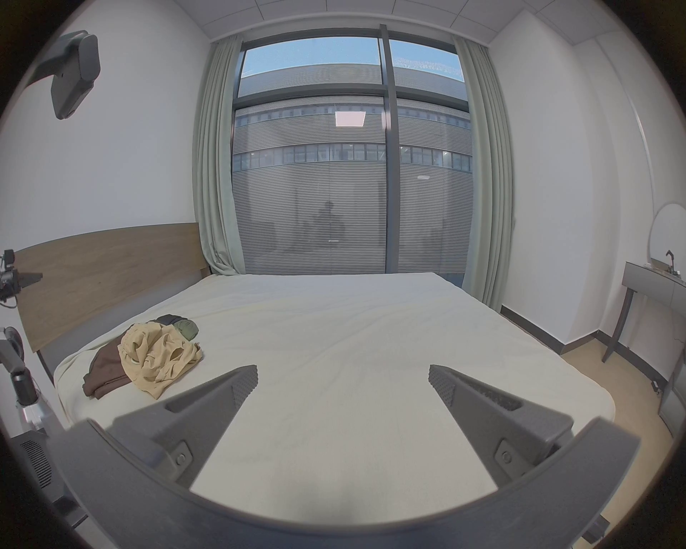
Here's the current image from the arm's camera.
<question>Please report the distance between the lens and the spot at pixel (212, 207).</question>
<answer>1.247m</answer>
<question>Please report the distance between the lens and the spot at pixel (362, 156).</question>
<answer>1.391m</answer>
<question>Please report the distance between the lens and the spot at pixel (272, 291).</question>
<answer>1.081m</answer>
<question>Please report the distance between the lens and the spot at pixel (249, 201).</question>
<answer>1.448m</answer>
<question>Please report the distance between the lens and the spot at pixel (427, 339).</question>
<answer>0.597m</answer>
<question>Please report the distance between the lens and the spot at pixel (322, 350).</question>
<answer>0.564m</answer>
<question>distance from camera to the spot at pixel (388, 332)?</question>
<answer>0.656m</answer>
